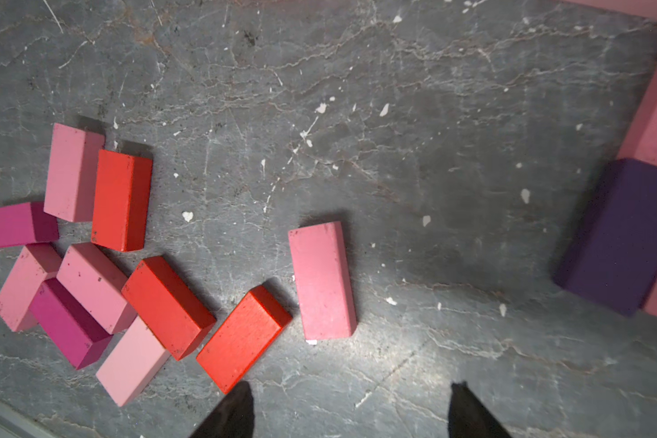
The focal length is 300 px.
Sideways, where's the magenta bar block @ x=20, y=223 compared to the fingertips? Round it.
Left 25 cm
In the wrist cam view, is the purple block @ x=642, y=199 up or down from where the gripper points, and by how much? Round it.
Up 4 cm
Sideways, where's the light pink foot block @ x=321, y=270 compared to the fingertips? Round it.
Left 2 cm
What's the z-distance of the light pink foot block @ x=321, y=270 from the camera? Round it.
~17 cm
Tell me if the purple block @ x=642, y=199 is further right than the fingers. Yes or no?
Yes
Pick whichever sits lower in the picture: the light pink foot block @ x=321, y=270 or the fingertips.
The fingertips
